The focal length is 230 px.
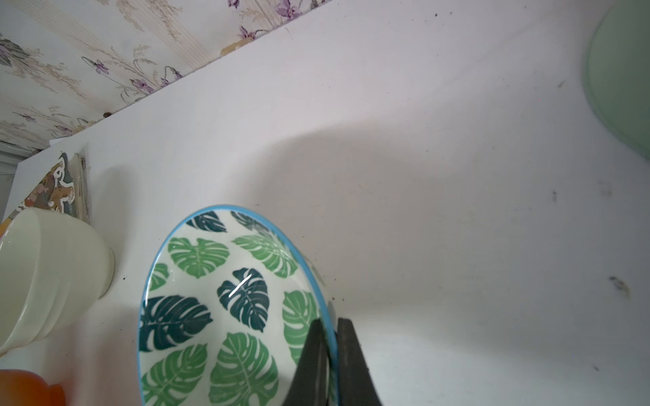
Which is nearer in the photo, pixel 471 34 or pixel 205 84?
pixel 471 34

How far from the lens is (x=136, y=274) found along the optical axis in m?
0.23

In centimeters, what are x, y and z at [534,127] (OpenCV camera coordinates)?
(10.6, -3.5, 11.6)

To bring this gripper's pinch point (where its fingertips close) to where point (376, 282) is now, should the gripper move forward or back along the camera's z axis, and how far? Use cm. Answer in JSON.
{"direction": "forward", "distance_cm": 3.8}

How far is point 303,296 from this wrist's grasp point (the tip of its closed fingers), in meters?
0.04

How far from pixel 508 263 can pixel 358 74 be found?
143 mm

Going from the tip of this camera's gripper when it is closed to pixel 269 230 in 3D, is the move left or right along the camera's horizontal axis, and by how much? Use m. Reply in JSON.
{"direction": "left", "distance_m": 0.026}

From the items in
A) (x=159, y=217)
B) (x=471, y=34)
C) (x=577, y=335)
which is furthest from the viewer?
(x=159, y=217)

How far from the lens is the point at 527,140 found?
11.6cm

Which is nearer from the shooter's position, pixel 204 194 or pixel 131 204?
pixel 204 194

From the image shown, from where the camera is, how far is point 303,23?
0.659 ft

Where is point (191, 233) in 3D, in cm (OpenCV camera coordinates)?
(-7.4, 1.6, 12.4)

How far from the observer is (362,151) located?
153 mm

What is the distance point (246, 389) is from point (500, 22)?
24.5 centimetres

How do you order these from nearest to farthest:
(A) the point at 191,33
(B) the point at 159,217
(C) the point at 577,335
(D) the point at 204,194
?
(C) the point at 577,335 → (D) the point at 204,194 → (B) the point at 159,217 → (A) the point at 191,33

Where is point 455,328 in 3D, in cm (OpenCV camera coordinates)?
(6.4, 5.9, 11.3)

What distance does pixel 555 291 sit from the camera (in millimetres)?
101

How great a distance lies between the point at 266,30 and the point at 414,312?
28.4 cm

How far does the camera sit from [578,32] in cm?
11.6

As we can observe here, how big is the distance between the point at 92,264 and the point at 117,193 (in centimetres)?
9.2

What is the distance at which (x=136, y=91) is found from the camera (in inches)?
12.93

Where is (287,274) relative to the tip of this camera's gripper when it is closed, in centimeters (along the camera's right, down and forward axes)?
(-2.5, -1.0, 4.3)

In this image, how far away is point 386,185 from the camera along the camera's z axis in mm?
141

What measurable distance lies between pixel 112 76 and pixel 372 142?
375mm

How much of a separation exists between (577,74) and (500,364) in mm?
137

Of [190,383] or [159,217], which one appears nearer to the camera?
[190,383]

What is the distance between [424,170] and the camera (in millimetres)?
134
